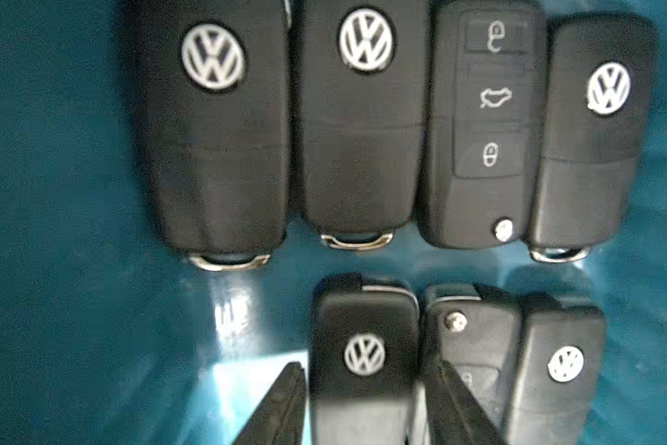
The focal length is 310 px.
Robot, how far forward along the gripper's axis is the black car key located at (208, 14) from your fingertips? [centimeters]

~1.5 cm

How far must the arm move sideways so the gripper is aligned with the black car key located at (208, 14)? [centimeters]

left by 3.3 cm

In the tool frame, where vertically is the black car key located at (208, 14) compared with the gripper's line of pointing? [centimeters]

up by 9.2 cm

